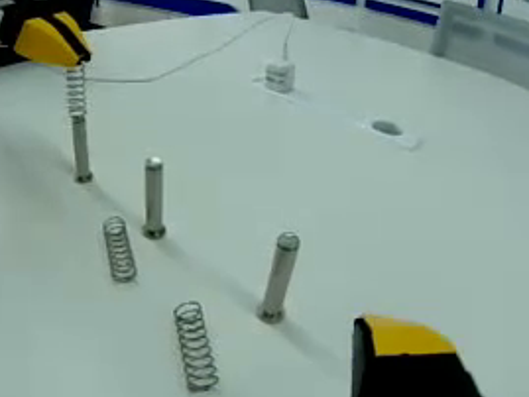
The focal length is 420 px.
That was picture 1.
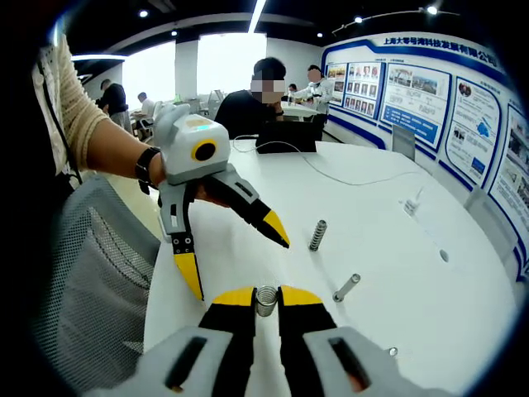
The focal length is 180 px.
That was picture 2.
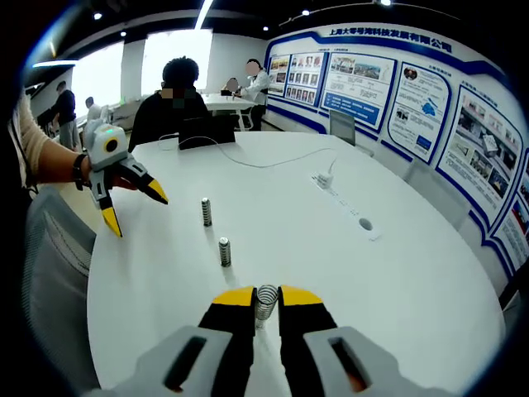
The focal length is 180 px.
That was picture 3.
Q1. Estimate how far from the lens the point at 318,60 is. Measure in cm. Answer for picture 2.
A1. about 322.7 cm

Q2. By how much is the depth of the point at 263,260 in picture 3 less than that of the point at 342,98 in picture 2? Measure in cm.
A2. 261.5 cm

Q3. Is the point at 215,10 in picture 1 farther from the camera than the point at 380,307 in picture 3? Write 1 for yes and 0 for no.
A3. 1

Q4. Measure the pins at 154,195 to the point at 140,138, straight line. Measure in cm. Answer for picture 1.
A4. about 16.0 cm

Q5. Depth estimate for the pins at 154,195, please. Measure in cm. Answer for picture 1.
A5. about 26.4 cm

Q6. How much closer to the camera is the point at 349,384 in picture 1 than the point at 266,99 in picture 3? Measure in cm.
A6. 199.3 cm

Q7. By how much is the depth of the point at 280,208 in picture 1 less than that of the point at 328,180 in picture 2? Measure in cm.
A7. 12.8 cm

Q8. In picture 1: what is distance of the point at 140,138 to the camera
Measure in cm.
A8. about 40.4 cm

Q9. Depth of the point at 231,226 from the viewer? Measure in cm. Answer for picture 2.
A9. about 30.4 cm

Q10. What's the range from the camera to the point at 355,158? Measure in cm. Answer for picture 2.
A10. about 62.4 cm

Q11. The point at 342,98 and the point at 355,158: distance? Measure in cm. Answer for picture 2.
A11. about 326.8 cm

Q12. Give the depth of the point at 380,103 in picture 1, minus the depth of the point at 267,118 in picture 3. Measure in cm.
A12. -340.7 cm

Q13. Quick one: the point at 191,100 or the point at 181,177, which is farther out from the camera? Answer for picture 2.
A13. the point at 191,100

